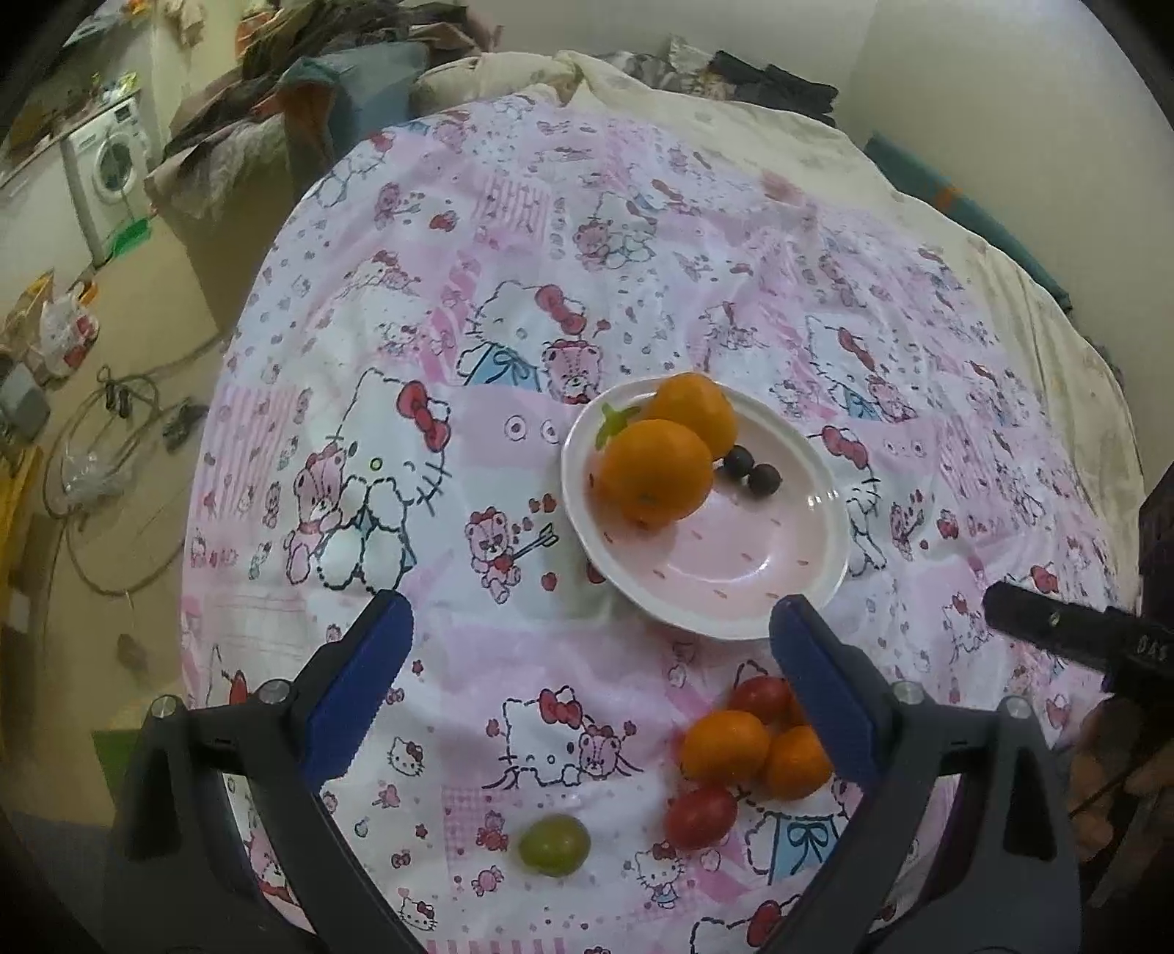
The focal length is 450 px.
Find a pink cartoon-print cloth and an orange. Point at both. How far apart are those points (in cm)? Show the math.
Pink cartoon-print cloth: pixel (495, 263), depth ≈ 37.8 cm
Orange: pixel (687, 398), depth ≈ 27.8 cm
Difference across the image ≈ 20.7 cm
Depth difference = 37.8 - 27.8 = 10.0 cm
Straight-line distance = √(difference across the image² + depth difference²) = √(20.7² + 10.0²) = 23.0 cm
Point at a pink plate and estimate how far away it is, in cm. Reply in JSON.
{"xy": [711, 574], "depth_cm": 26.3}
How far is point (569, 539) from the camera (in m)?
0.252
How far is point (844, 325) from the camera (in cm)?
43.6
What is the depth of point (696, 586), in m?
0.256
